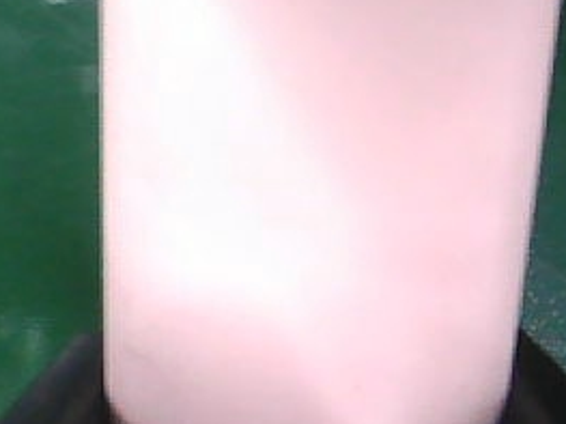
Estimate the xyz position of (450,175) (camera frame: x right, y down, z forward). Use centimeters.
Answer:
(1.5, -0.3, 9.6)

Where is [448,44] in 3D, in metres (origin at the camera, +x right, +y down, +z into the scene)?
(0.014, -0.015, 0.091)

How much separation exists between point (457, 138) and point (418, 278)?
1.3 cm

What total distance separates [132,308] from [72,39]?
0.192 feet

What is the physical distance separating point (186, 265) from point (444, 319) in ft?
0.081

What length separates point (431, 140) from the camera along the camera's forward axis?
0.307 feet

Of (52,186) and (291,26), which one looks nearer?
(291,26)

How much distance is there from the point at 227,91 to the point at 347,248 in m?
0.018

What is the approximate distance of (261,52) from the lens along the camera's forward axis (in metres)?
0.090

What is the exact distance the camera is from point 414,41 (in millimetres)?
90

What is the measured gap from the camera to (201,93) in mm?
93

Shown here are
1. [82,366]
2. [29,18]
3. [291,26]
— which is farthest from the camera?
[29,18]

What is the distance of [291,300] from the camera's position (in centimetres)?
9.7

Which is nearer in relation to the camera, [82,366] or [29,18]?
[82,366]

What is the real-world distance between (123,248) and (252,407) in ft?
0.065

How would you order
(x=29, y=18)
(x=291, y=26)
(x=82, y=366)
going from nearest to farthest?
(x=291, y=26), (x=82, y=366), (x=29, y=18)

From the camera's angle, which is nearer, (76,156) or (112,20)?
(112,20)

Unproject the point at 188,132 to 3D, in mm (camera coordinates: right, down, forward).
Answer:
(-9, -7, 95)

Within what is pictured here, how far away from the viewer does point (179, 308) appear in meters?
0.101

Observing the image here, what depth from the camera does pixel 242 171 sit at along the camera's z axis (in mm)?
94

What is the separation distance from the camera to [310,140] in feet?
0.302

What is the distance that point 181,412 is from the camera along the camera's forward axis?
10.2cm
